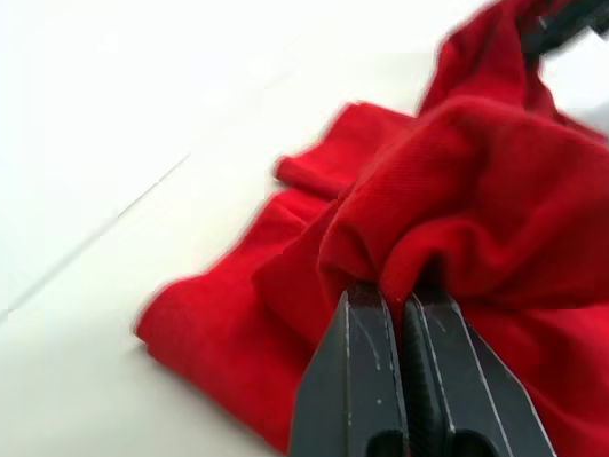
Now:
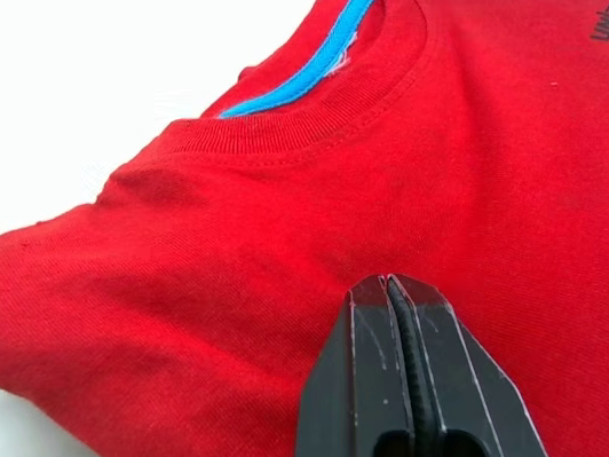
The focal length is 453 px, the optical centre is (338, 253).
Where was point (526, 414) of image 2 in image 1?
on the gripper
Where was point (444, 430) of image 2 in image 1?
on the gripper
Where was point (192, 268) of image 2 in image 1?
out of view
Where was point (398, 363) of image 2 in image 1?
on the gripper
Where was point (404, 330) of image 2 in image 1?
on the gripper
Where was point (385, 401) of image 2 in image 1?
on the gripper
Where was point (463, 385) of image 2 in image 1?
on the gripper
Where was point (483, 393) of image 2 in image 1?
on the gripper
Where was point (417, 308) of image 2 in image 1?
on the gripper
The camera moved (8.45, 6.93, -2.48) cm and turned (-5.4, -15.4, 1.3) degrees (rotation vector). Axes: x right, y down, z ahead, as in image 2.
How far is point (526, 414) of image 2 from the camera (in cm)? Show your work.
Same point in image 1: it moves with the camera, so can't triangulate
Depth ~ 6.1 cm
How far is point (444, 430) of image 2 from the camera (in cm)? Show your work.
Same point in image 1: it moves with the camera, so can't triangulate
Depth ~ 5.6 cm
